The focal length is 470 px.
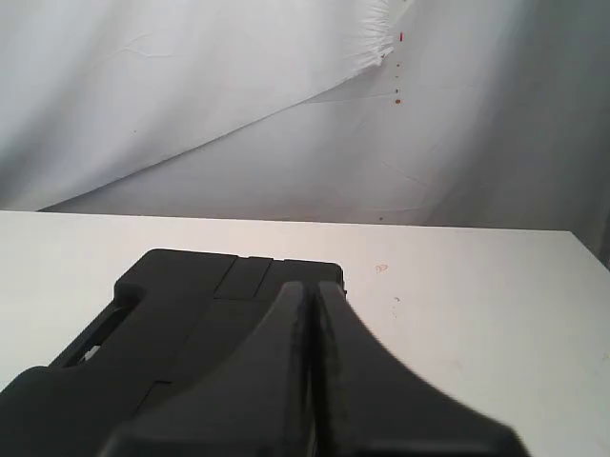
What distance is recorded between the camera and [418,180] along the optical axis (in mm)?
942

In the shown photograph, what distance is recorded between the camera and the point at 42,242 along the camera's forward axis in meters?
0.65

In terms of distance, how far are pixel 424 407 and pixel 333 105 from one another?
0.85 metres

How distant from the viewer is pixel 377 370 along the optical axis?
0.246ft

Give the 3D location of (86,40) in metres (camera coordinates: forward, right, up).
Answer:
(0.857, -0.393, 0.305)

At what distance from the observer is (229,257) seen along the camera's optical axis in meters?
0.50

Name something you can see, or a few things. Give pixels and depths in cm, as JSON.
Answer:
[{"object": "case", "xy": [192, 325], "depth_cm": 39.2}]

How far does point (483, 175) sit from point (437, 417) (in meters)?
0.94

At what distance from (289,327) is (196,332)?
313 mm

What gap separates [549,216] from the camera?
961mm

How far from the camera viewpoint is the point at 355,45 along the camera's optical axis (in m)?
0.84

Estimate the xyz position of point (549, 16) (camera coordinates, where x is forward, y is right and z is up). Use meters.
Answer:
(0.813, 0.421, 0.331)

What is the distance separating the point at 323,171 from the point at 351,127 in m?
0.11

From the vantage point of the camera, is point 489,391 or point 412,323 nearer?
point 489,391

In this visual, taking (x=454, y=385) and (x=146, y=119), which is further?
(x=146, y=119)

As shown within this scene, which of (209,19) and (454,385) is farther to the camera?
(209,19)

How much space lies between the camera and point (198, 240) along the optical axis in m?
0.66

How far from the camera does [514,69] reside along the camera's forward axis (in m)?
0.85
